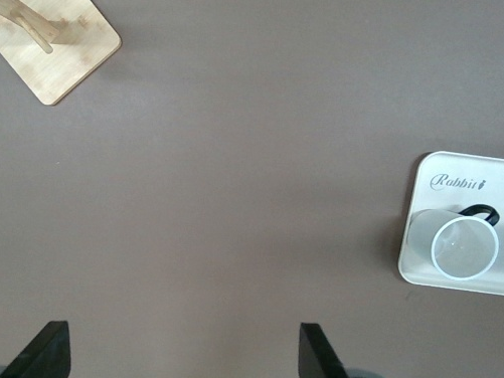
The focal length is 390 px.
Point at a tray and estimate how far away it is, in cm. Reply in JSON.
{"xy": [454, 182], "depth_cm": 62.5}
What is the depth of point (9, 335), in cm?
68.2
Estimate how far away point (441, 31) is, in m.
0.59
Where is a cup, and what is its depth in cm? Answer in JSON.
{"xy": [459, 242], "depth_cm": 63.5}
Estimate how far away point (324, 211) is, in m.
0.64
